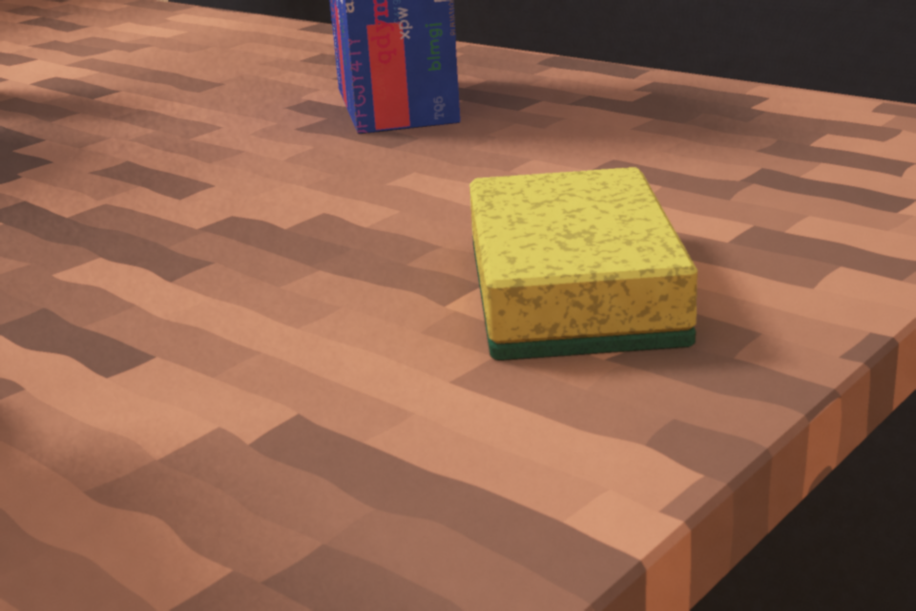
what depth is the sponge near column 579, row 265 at 413mm.
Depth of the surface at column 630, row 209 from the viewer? 458mm.
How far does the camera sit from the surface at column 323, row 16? 1203mm.
